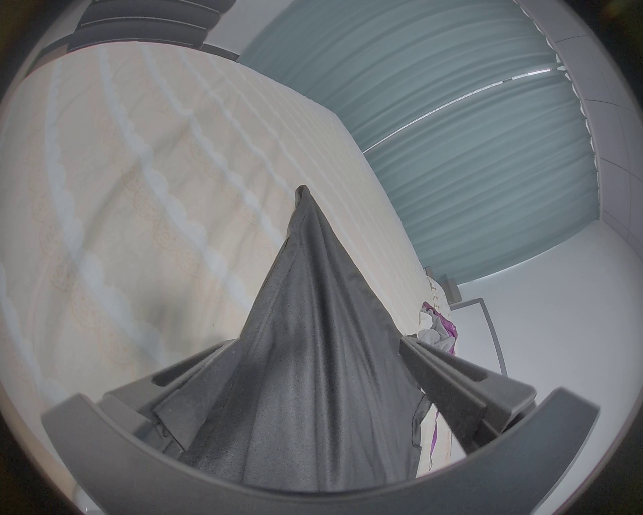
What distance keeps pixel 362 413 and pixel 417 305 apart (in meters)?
0.609

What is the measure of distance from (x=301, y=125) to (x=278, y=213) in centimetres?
35.8

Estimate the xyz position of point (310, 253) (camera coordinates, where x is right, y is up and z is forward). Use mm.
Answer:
(-13, 5, 226)

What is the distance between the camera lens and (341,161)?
0.552 meters

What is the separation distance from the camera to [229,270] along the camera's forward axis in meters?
0.139

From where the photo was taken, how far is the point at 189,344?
9.4 cm

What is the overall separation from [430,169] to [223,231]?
161.4 centimetres

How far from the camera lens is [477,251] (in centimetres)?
140.2

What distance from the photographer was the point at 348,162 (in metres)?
0.640

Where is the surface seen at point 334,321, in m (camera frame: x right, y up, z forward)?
(0.017, -0.078, 0.205)

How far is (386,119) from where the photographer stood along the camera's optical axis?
1.117 metres

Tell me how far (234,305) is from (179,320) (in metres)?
0.045

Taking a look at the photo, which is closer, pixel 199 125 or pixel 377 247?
pixel 199 125

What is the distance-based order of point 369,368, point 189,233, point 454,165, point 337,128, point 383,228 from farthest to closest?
1. point 454,165
2. point 337,128
3. point 383,228
4. point 369,368
5. point 189,233

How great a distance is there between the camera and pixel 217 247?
0.136 meters

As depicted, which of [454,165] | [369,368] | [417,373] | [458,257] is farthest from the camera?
[458,257]

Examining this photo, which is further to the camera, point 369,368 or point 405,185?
point 405,185

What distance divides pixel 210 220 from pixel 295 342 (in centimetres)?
13.8

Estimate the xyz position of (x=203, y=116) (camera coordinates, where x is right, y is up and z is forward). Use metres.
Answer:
(-0.149, 0.180, 0.157)

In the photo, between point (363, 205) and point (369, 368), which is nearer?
point (369, 368)

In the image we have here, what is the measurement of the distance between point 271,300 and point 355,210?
361mm

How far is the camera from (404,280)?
0.632 metres

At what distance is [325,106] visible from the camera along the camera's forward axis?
1205 millimetres
